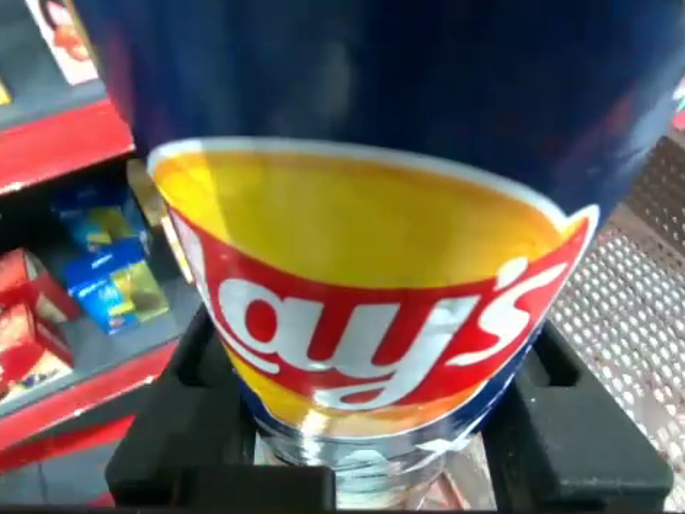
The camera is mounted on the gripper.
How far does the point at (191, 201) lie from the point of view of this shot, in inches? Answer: about 1.9 inches
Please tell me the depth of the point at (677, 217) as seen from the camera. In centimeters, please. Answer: about 44.7 centimeters
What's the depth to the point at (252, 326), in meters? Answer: about 0.057 meters
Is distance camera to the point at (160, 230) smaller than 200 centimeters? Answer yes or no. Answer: yes
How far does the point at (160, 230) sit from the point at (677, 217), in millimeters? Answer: about 656 millimeters
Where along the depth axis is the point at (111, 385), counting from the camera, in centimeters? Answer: about 66.4 centimeters
